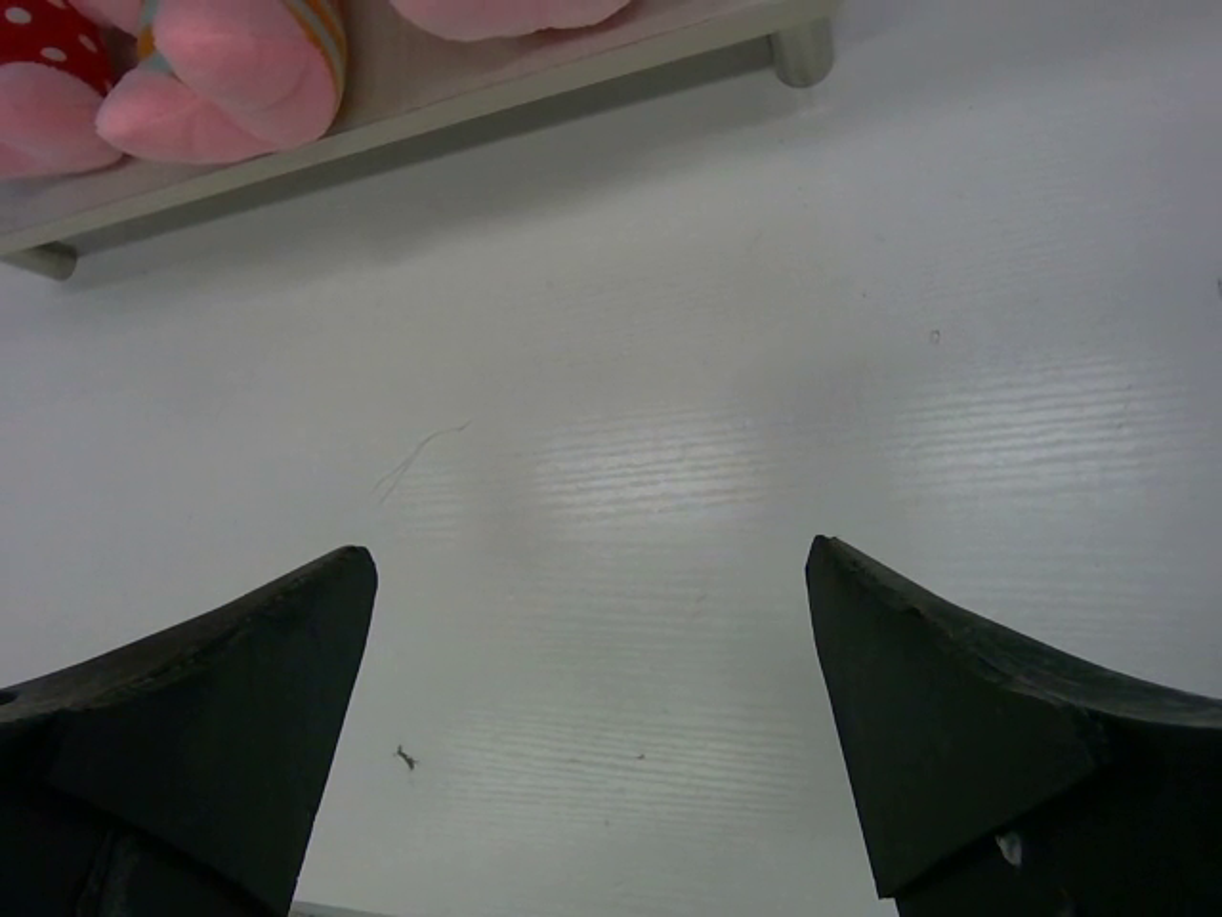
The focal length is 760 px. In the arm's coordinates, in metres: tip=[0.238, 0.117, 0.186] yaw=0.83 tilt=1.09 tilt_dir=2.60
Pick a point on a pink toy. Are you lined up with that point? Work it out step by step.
Pink toy: at (58, 75)
Going straight down, the gripper lands at: (756, 579)
Error right in the picture ≈ -0.258 m
Error up in the picture ≈ 0.213 m
Picture right, in the arm's axes = (cos(yaw), sin(yaw)) = (cos(0.83), sin(0.83)) = (0.675, 0.738)
Picture up, in the arm's axes = (-sin(yaw), cos(yaw)) = (-0.738, 0.675)
Move = error right * picture right + error up * picture up = -0.258 * (0.675, 0.738) + 0.213 * (-0.738, 0.675) = (-0.331, -0.047) m
Target = tip + move = (0.238, 0.117) + (-0.331, -0.047) = (-0.093, 0.070) m
Distance to move = sqrt((-0.331)^2 + (-0.047)^2) = 0.334 m
Lined up (within 0.02 m)? 0.334 >= 0.02, so no
